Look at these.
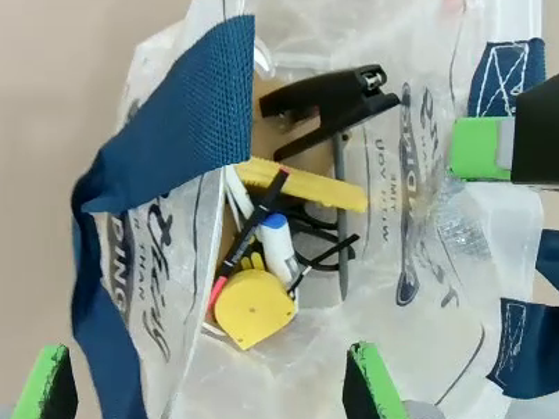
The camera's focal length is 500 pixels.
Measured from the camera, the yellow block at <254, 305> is 0.39 meters away.
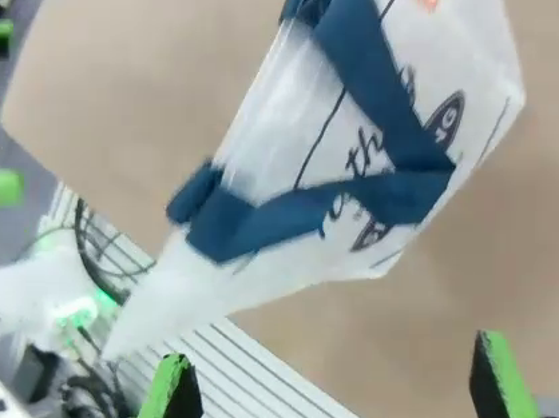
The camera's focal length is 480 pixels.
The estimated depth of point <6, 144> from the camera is 1.94 meters.
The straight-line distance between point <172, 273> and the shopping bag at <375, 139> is 0.15 meters.
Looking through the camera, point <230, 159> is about 0.24 meters away.
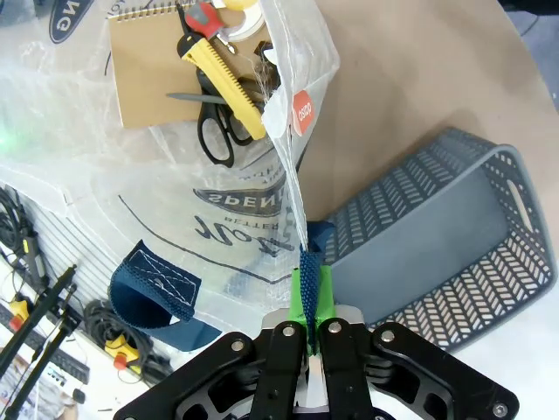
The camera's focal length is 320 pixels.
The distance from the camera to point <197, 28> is 0.28 meters.
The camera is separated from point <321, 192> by 0.41 meters.
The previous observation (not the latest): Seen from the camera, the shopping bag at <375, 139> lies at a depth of 0.31 meters.
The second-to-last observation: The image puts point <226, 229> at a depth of 0.25 meters.
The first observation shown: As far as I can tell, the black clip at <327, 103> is 0.34 meters from the camera.
